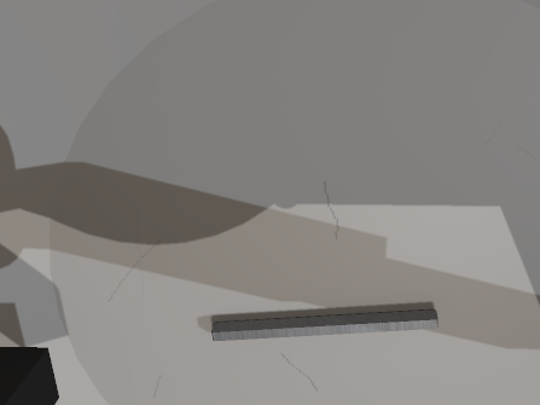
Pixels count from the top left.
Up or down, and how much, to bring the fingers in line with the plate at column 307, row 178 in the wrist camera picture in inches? up 1.4
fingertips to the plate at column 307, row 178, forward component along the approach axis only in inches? 0.4
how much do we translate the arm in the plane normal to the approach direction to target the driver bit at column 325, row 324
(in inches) right 0.0, up 0.2
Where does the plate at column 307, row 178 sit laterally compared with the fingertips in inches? left 0.1
